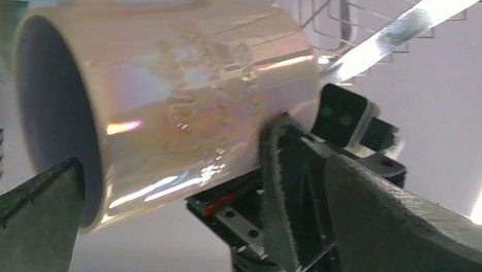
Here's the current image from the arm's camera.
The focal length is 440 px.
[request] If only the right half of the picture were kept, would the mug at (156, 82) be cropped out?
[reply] yes
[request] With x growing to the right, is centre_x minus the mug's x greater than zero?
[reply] yes
